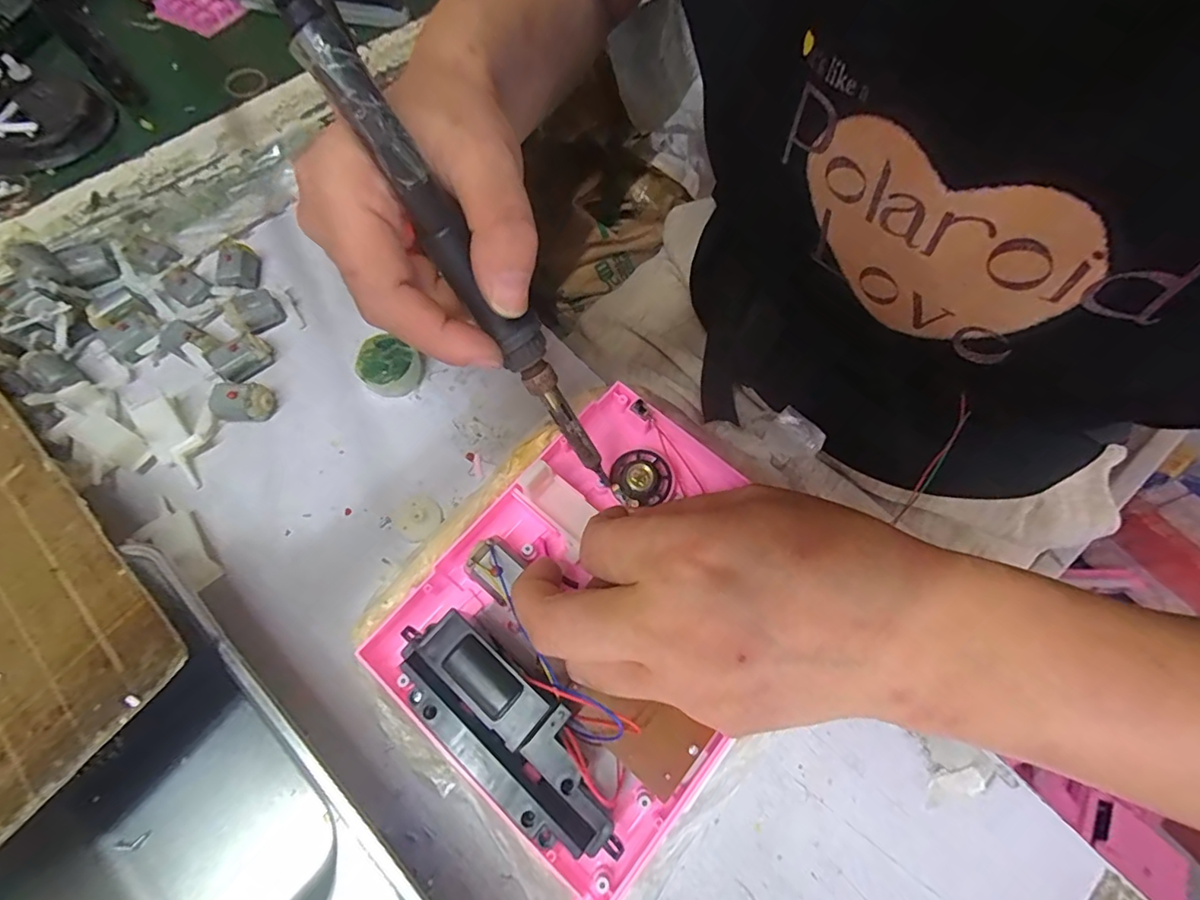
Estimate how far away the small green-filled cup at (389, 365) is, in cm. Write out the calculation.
Edges: (359, 348), (419, 386)
Actual span ≈ 4.0 cm
Span in pixels = sqrt((419 - 359)^2 + (386 - 348)^2) = 71 px
Focal length ≈ 540 px
Distance from the camera = focal length * actual span / span in pixels = 540 * 4.0 / 71 = 30.4 cm
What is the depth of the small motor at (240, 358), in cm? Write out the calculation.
Edges: (215, 373), (266, 342)
Actual span ≈ 3.3 cm
Span in pixels = sqrt((266 - 215)^2 + (373 - 342)^2) = 60 px
Distance from the camera = focal length * actual span / span in pixels = 540 * 3.3 / 60 = 29.7 cm
